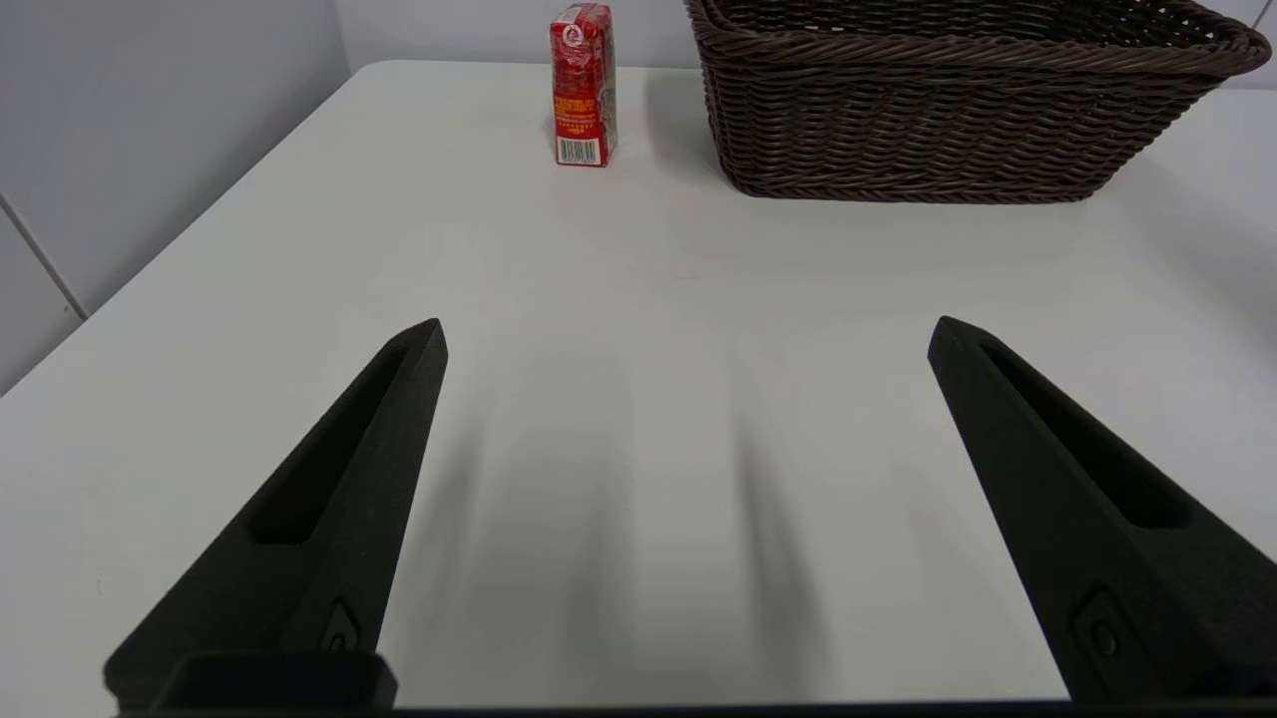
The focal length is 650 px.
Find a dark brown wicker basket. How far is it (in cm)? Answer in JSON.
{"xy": [889, 101], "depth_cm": 33.7}
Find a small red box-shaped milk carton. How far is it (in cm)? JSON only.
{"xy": [587, 126], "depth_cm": 40.4}
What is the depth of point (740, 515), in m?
0.223
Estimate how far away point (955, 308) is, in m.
0.319
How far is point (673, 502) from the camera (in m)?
0.227
